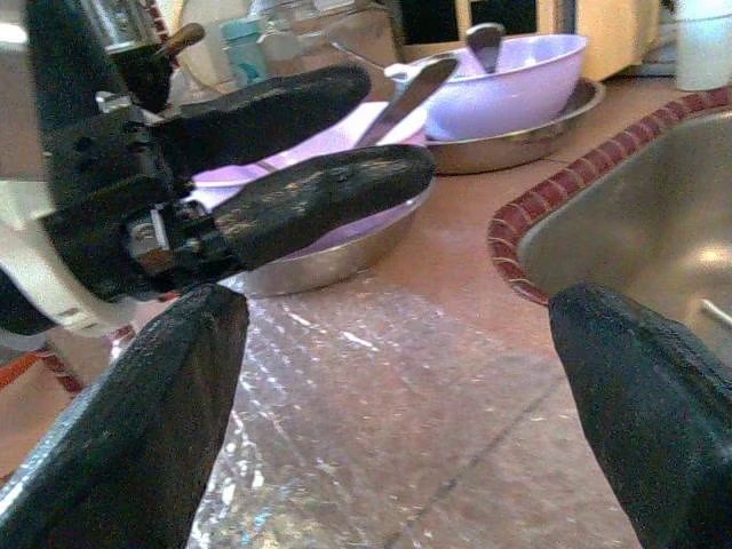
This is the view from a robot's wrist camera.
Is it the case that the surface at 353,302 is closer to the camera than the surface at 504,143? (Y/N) Y.
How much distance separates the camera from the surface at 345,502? About 13.6 centimetres.
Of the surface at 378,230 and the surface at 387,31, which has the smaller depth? The surface at 378,230.
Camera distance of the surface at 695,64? About 37.0 centimetres.
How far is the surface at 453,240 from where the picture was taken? About 25.6 centimetres.
